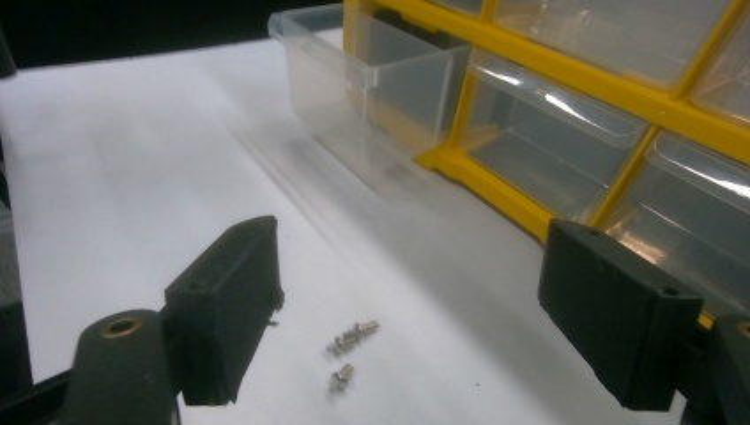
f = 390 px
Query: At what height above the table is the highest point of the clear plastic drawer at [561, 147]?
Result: Its top is 3.9 inches up.
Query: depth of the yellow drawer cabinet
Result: 7.6 inches, roughly.
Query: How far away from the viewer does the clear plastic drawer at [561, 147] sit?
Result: Maybe 9.3 inches.
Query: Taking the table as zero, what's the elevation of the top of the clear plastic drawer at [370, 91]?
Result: It reaches 4.0 inches.
